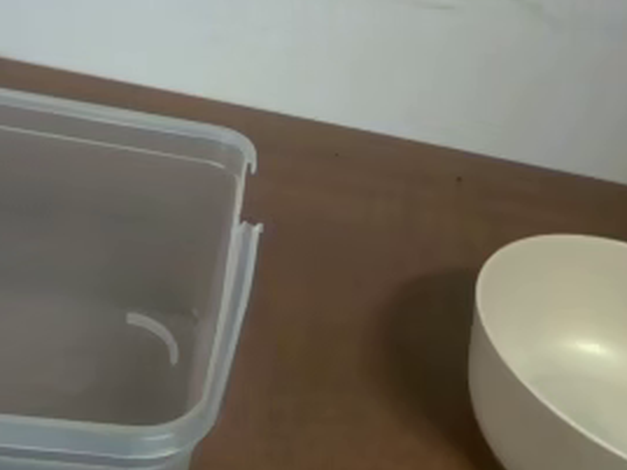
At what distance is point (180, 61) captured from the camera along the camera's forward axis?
23.92 inches

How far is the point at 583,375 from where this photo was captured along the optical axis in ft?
1.31

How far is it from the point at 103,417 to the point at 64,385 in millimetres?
26

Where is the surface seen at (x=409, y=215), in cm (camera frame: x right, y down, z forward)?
(6.6, -1.4, 51.6)

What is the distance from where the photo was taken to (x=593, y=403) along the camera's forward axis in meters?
0.38

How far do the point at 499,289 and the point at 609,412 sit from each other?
0.291 feet

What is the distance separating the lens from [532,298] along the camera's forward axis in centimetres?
38.4

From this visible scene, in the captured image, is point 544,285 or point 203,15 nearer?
point 544,285

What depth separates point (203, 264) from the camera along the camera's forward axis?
0.36 meters

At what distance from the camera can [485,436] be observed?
1.060 ft

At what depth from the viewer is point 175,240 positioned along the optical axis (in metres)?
0.36

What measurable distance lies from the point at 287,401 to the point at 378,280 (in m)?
0.12

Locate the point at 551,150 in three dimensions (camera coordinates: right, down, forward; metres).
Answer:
(0.201, -0.072, 0.629)

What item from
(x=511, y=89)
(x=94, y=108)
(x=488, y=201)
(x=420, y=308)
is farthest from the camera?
(x=511, y=89)

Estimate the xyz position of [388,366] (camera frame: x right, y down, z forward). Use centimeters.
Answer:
(3.8, 6.5, 37.9)

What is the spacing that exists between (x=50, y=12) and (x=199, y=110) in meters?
0.14

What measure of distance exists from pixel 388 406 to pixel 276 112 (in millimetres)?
324

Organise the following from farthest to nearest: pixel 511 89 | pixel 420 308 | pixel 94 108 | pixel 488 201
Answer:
pixel 511 89 > pixel 488 201 > pixel 420 308 > pixel 94 108

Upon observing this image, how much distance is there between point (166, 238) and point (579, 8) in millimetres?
386

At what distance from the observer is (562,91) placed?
60.2cm

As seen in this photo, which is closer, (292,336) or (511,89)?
(292,336)

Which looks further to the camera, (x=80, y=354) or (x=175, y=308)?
(x=175, y=308)

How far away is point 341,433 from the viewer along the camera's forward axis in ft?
1.10
